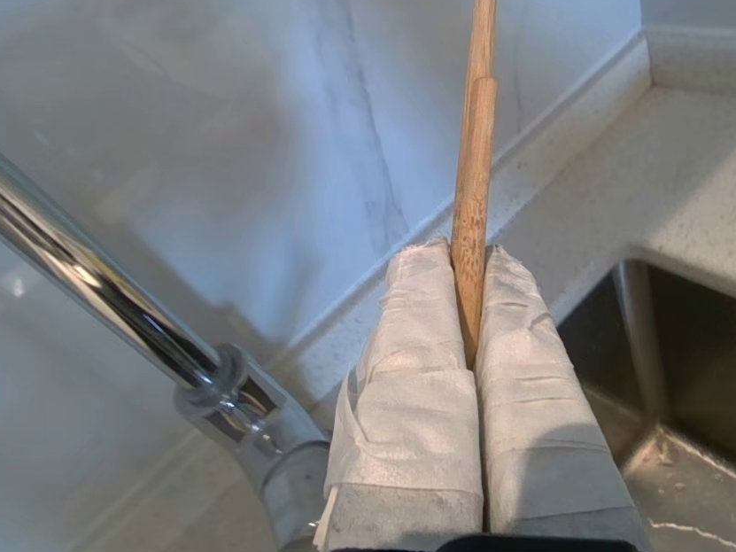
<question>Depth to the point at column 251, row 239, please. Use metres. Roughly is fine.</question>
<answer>0.35</answer>
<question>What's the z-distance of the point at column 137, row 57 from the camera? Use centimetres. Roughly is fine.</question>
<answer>29</answer>
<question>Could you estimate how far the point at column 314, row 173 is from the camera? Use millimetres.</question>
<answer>361</answer>
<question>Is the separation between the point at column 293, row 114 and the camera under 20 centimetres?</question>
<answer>no</answer>
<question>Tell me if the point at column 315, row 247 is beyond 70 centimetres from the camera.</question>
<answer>no</answer>
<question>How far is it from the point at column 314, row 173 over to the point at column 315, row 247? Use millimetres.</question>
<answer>50</answer>
